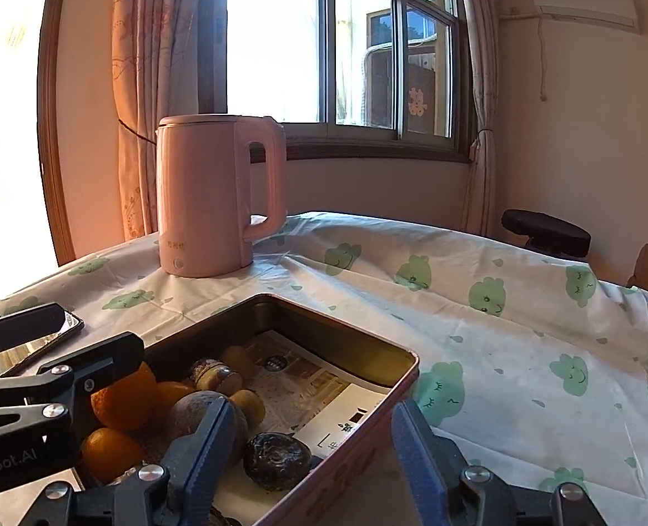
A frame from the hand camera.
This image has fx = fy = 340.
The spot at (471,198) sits 7.2 feet from the camera.
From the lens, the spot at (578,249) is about 5.2 feet away.
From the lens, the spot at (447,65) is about 6.3 feet away.
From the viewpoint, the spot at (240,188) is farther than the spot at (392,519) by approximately 0.9 feet.
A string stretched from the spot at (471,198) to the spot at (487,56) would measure 3.4 feet.
